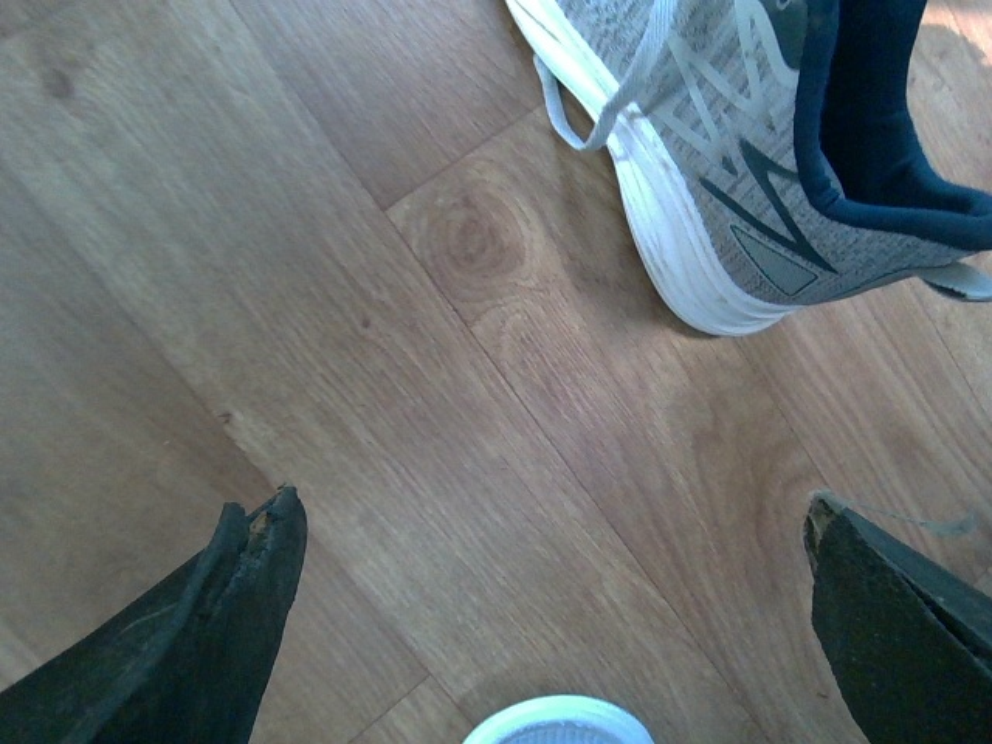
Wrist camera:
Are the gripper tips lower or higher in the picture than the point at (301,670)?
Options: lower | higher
higher
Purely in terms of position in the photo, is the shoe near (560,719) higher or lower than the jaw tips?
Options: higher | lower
lower
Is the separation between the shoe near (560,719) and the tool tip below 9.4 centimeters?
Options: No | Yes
No
